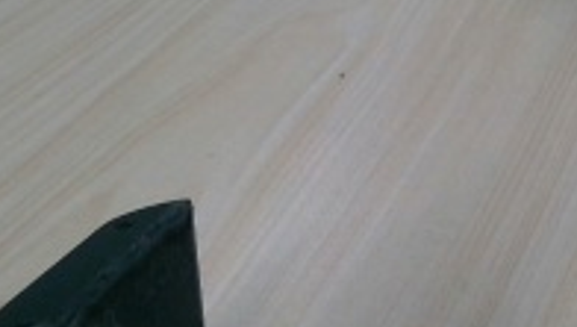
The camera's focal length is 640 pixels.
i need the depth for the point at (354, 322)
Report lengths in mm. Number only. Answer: 149
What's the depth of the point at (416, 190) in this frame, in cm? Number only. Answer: 17.2
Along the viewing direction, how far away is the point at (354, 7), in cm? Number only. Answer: 23.5
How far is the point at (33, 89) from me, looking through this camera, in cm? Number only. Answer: 23.0
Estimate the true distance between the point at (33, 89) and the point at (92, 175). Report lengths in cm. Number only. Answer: 5.0
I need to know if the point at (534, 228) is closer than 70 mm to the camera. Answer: No.
